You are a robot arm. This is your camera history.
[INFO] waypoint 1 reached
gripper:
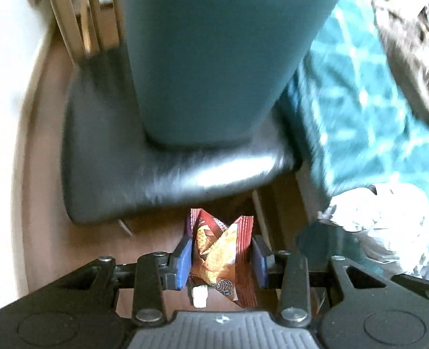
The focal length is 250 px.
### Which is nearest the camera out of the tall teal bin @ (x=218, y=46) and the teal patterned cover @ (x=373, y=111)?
the tall teal bin

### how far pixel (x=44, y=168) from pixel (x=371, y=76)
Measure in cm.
about 106.2 cm

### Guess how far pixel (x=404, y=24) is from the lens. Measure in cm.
about 47.0 cm

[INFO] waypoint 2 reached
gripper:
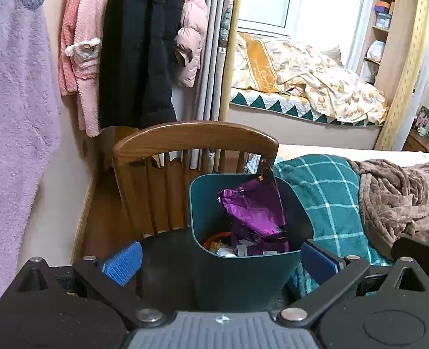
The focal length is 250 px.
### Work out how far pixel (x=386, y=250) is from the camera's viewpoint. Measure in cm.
about 57.6 cm

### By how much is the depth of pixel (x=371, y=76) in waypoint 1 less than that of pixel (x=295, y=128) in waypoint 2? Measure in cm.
144.6 cm

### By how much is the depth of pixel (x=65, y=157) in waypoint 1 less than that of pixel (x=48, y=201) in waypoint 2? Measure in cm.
45.4 cm

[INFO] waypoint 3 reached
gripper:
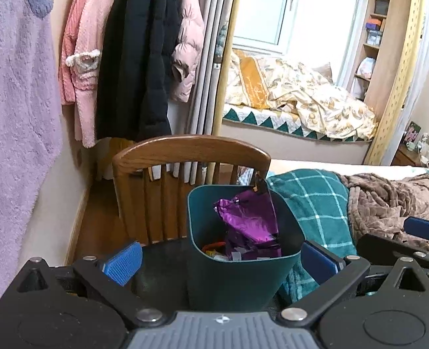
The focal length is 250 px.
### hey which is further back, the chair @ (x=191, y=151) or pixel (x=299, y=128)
pixel (x=299, y=128)

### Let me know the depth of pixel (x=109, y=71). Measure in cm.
about 91.5 cm

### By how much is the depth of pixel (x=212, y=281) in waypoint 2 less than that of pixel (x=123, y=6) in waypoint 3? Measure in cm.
35.3 cm

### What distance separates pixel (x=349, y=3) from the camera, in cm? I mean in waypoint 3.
about 194.2 cm

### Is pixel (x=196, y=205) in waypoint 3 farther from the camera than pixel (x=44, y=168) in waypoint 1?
no

